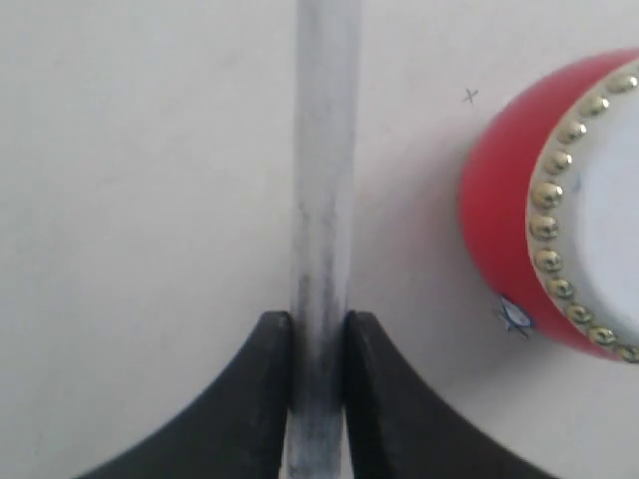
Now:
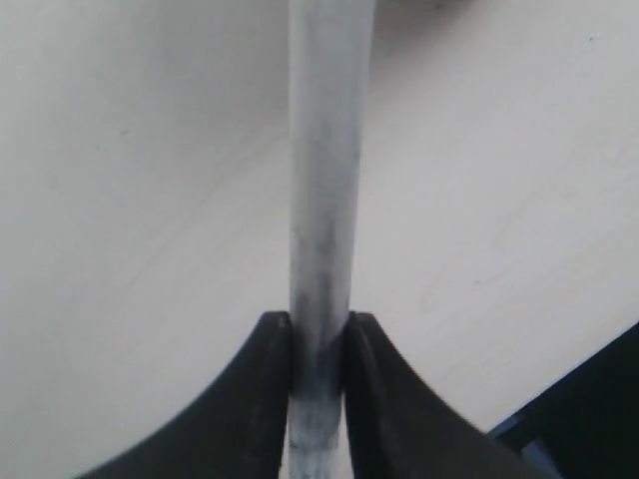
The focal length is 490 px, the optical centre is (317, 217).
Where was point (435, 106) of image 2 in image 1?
[575, 390]
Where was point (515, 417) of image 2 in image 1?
out of view
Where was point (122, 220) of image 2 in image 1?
out of view
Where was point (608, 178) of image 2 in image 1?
out of view
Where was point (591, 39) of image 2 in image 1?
out of view
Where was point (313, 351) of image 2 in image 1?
moved
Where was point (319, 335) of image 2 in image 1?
moved
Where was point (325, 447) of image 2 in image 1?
moved
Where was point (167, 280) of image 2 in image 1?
out of view
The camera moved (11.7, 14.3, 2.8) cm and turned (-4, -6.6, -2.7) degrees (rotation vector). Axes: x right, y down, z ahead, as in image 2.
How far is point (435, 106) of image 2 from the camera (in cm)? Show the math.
In image 1: (575, 390)
Lens distortion: small
Corrected for the turn = (575, 390) rotated by (4, 6.6, 2.7) degrees = (636, 377)
Shift in y = 377 − 106 = 271 px
Pixels from centre = 377 − 217 = 160 px
Depth = (focal length × move down − pixels from centre × move ahead) / shift = (490 × 14.3 − 160 × 2.8) / 271 = (7007 − 448) / 271 = 6559 / 271 = 24.2 cm
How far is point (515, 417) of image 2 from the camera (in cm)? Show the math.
In image 1: out of view, so can't triangulate
Depth ≈ 26.8 cm
